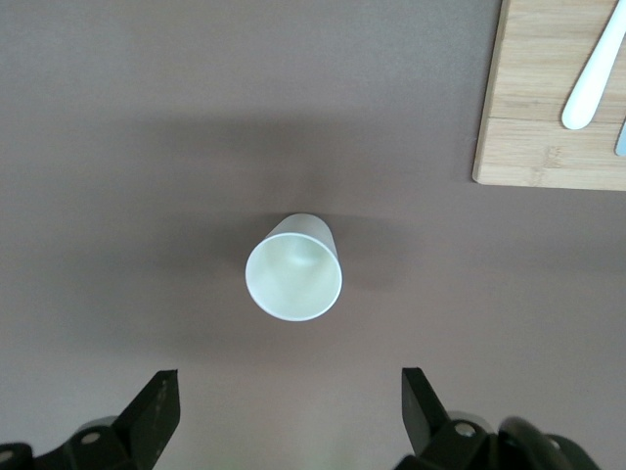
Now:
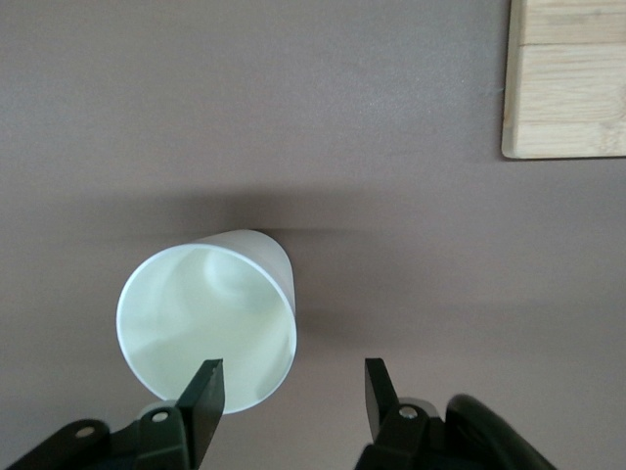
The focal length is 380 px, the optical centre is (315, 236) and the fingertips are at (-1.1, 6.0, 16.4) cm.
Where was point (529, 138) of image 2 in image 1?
[487, 173]
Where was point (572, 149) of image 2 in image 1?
[513, 181]
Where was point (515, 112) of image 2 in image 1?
[481, 156]
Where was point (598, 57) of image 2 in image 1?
[534, 128]
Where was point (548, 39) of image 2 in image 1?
[504, 115]
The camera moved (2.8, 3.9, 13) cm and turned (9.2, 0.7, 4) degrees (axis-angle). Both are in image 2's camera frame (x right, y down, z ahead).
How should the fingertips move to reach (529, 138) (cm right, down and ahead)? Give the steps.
Match in image 1: (487, 173)
Lens distortion: small
Without the rotation = (487, 173) rotated by (-9.2, -0.7, -4) degrees = (476, 223)
Disparity in y = 223 − 138 = 85 px
Pixels from centre = 223 − 236 = -13 px
Depth = (focal length × move down − pixels from centre × move ahead) / disparity = (380 × 3.9 − (-13) × 13) / 85 = (1482 − (-169)) / 85 = 1651 / 85 = 19.4 cm
Right of the camera ≈ 11.1 cm
Down from the camera ≈ -5.1 cm
From the fingertips = (right, down, depth) − fingertips = (11.1, -5.1, 19.4) − (-1.1, 6.0, 16.4) = (12.2, -11.1, 3.0) cm
Between the fingers? no
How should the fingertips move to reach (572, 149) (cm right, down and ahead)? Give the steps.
Match in image 1: (513, 181)
Lens distortion: small
Without the rotation = (513, 181) rotated by (-9.2, -0.7, -4) degrees = (503, 229)
Disparity in y = 229 − 149 = 80 px
Pixels from centre = 229 − 236 = -7 px
Depth = (focal length × move down − pixels from centre × move ahead) / disparity = (380 × 3.9 − (-7) × 13) / 80 = (1482 − (-91)) / 80 = 1573 / 80 = 19.7 cm
Right of the camera ≈ 13.6 cm
Down from the camera ≈ -4.6 cm
From the fingertips = (right, down, depth) − fingertips = (13.6, -4.6, 19.7) − (-1.1, 6.0, 16.4) = (14.7, -10.6, 3.3) cm
Between the fingers? no
